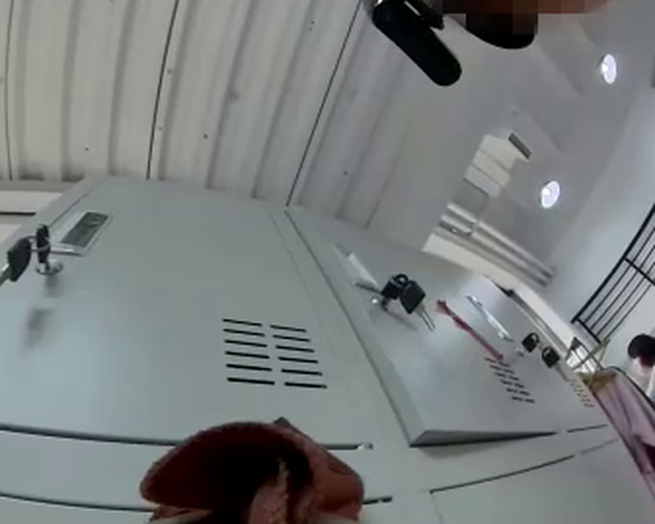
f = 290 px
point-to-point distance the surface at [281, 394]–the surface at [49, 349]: 13.0 centimeters
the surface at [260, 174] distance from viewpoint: 120.2 centimeters
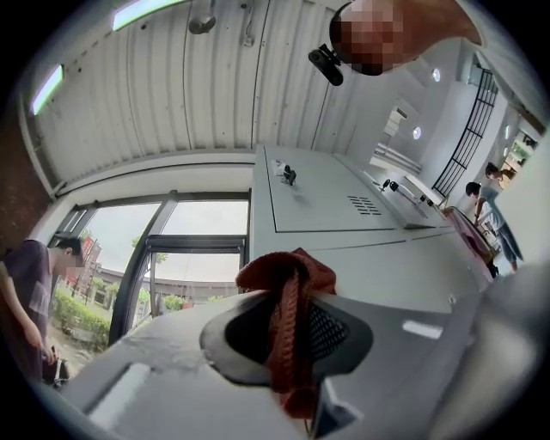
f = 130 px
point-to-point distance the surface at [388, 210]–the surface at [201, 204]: 158.2 centimeters
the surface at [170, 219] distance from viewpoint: 112.4 centimeters
